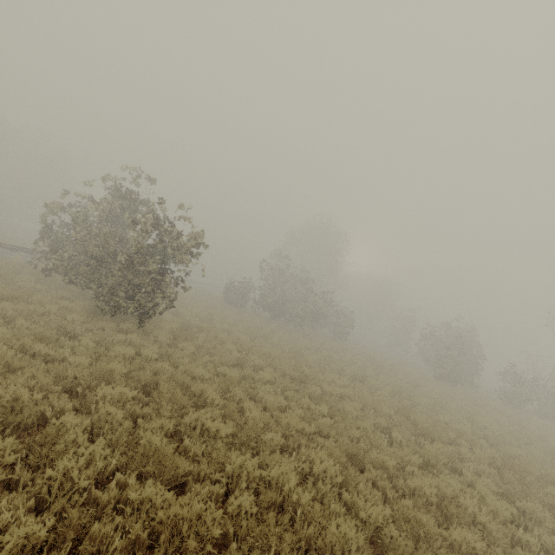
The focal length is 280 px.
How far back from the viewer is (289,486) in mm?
4754

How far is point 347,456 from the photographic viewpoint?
22.8 feet

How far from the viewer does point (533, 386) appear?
25359 millimetres

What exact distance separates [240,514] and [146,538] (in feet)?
4.40

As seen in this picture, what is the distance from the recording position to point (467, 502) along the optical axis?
602 centimetres

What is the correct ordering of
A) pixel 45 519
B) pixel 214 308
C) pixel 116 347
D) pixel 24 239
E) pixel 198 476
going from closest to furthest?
pixel 45 519, pixel 198 476, pixel 116 347, pixel 214 308, pixel 24 239

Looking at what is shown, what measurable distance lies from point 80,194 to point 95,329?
30.6 feet

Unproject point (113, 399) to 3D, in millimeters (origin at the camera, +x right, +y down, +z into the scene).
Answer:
(-3479, 2579, 5875)

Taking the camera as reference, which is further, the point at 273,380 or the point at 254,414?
the point at 273,380

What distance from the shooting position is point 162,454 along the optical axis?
4672 millimetres

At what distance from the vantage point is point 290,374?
12328mm

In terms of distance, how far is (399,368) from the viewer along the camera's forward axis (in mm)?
26375

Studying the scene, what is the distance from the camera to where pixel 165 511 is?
3.65 meters

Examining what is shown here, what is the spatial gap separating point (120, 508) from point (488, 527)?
708 cm

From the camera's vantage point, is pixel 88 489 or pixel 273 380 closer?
pixel 88 489

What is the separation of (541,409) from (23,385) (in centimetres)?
3489

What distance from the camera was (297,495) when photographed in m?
4.80

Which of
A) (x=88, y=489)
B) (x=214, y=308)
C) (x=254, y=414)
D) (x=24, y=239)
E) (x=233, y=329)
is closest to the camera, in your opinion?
(x=88, y=489)

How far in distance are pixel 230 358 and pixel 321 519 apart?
739cm

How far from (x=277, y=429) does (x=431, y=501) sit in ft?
12.5

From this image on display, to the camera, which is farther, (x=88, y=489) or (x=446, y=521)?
(x=446, y=521)

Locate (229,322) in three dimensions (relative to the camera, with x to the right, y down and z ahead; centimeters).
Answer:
(-358, 332, 2066)
